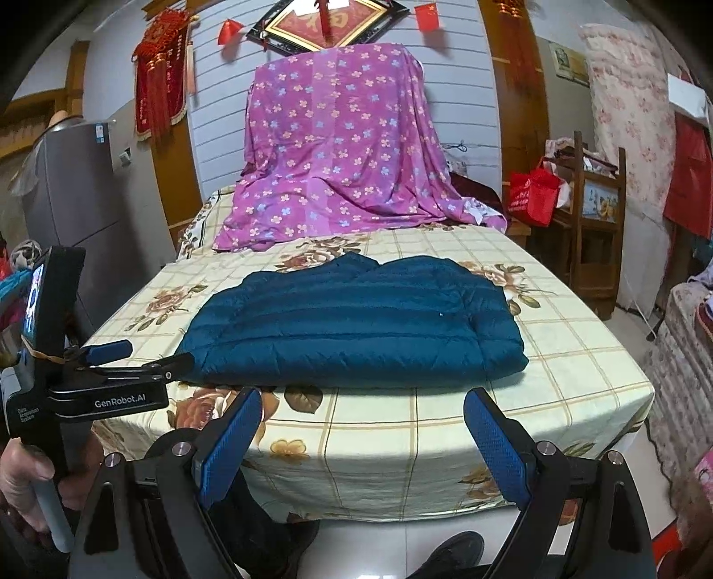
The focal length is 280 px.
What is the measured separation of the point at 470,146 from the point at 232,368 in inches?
58.92

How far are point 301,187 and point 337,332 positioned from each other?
3.231 ft

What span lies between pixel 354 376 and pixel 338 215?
102.4 centimetres

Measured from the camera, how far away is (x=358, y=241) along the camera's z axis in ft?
3.095

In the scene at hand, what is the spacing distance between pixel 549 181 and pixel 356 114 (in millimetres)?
979

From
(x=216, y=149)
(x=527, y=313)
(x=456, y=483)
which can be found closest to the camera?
(x=456, y=483)

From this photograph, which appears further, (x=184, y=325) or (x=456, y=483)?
(x=184, y=325)

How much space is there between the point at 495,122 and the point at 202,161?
5.558 feet

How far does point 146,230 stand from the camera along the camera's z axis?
1478 millimetres

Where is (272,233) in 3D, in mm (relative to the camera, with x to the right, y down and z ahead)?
(-357, -339, 1054)

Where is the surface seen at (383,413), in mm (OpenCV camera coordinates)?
(31, 128, 346)

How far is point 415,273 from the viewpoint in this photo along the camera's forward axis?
0.523 meters

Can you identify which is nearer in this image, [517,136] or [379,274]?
[379,274]

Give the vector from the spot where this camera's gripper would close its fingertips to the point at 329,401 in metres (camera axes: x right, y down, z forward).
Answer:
(-0.043, 0.083, 0.243)

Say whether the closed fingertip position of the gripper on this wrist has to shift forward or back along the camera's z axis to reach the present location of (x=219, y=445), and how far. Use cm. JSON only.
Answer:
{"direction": "back", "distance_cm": 5.6}

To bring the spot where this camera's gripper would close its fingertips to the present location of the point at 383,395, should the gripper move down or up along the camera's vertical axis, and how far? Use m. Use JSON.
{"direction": "down", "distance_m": 0.073}

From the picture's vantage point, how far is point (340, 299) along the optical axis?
0.439 metres

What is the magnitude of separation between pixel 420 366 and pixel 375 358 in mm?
57

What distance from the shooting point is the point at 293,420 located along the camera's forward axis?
350mm

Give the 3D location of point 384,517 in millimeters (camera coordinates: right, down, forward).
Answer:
(51, 407, 447)

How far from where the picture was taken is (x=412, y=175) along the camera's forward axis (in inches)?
46.45

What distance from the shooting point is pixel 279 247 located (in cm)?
99.8

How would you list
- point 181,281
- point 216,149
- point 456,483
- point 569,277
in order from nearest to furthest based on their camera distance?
point 456,483 < point 181,281 < point 569,277 < point 216,149

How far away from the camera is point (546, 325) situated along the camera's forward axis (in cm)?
43.5

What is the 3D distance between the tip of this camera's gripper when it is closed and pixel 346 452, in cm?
21.9

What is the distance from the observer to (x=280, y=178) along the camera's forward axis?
1.151m
